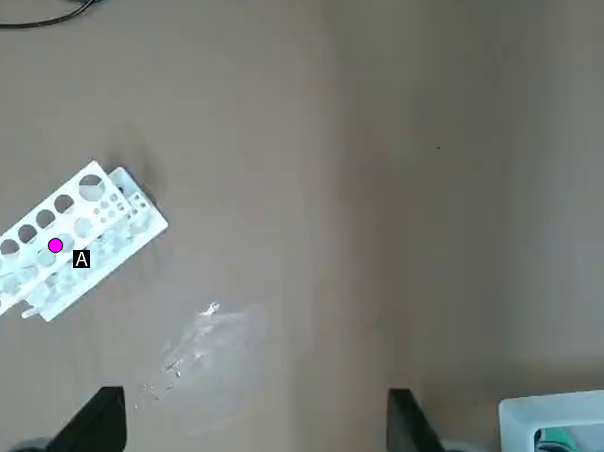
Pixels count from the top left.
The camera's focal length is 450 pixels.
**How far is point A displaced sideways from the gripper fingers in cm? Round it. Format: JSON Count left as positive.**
{"left_cm": 26}

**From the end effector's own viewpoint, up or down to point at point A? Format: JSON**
{"result": "up"}

